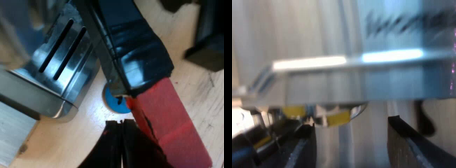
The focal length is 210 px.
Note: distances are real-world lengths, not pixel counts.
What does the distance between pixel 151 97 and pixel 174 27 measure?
26.6cm

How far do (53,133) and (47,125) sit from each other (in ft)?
0.039

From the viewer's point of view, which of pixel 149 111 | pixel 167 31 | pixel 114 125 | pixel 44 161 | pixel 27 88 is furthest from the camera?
pixel 167 31

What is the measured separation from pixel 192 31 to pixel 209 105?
0.387 ft

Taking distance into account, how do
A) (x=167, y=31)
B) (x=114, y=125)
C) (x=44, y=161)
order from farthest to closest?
(x=167, y=31) → (x=44, y=161) → (x=114, y=125)

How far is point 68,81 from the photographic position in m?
0.219

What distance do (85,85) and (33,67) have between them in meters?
0.057

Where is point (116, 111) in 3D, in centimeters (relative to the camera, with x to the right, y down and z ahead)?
(0.3, 2.8, 27.6)

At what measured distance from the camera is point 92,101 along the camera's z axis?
0.916 feet

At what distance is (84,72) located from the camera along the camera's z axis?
0.228 meters

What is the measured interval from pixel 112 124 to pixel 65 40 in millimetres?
144

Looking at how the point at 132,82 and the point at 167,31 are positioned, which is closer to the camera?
the point at 132,82

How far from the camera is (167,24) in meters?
0.325

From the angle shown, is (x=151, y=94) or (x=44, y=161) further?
(x=44, y=161)

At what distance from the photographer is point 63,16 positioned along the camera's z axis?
22.6cm

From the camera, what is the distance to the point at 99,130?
0.277 meters

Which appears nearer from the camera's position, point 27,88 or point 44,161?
point 27,88

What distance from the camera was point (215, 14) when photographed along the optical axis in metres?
0.107

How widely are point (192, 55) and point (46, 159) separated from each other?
214 millimetres

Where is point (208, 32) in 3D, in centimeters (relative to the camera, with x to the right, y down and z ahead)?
(4.6, -2.8, 10.4)

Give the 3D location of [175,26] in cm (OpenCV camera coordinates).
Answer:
(9.3, -9.8, 32.9)

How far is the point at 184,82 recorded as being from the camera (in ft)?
1.051

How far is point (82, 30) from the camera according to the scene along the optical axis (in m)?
0.230
